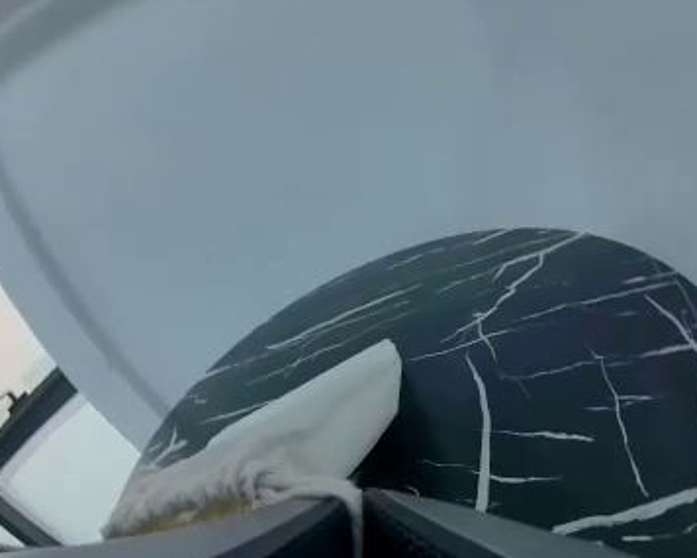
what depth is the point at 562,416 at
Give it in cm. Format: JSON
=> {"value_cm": 15.4}
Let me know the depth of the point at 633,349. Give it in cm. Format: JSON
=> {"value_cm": 16.6}
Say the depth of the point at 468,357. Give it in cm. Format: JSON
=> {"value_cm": 25.5}
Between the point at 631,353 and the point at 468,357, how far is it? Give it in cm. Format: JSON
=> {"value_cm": 13.9}
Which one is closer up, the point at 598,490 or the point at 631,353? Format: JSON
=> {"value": "point at 598,490"}
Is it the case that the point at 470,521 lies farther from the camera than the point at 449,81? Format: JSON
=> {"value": false}
